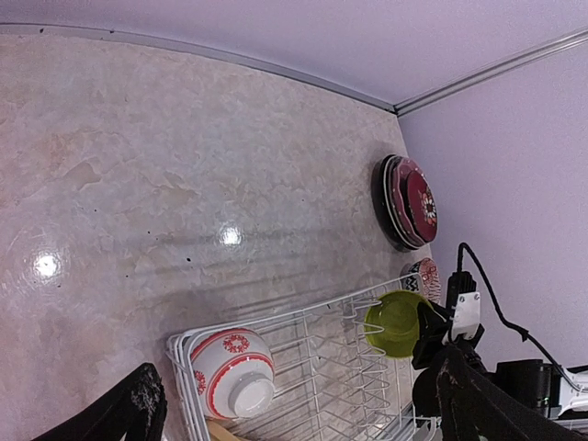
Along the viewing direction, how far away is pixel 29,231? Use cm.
24.6
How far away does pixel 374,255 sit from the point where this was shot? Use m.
0.620
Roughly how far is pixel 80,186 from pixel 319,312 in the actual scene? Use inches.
14.8
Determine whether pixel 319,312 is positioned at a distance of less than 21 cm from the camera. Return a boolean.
False
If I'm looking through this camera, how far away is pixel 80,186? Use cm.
29.2
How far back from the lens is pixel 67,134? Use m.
0.288
